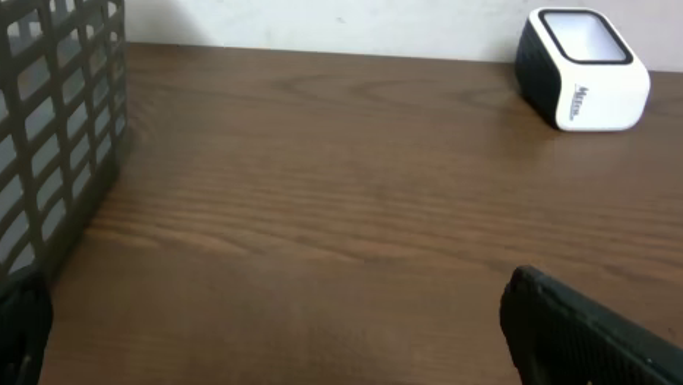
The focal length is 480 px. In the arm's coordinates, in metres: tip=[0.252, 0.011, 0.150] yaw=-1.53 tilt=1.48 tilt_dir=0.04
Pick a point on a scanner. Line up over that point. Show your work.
Scanner: at (581, 68)
Spot straight below the gripper: below the image
Error right in the image: about 0.281 m
Error up in the image: about 0.331 m
Image right, in the arm's axes = (cos(yaw), sin(yaw)) = (cos(-1.53), sin(-1.53)) = (0.041, -0.999)
Image up, in the arm's axes = (-sin(yaw), cos(yaw)) = (0.999, 0.041)
Move = error right * image right + error up * image up = 0.281 * (0.041, -0.999) + 0.331 * (0.999, 0.041) = (0.342, -0.267) m
Target = tip + move = (0.252, 0.011) + (0.342, -0.267) = (0.594, -0.256) m
Distance to move = sqrt(0.342^2 + (-0.267)^2) = 0.434 m
Lined up before the move (within 0.02 m)? 0.434 >= 0.02, so no
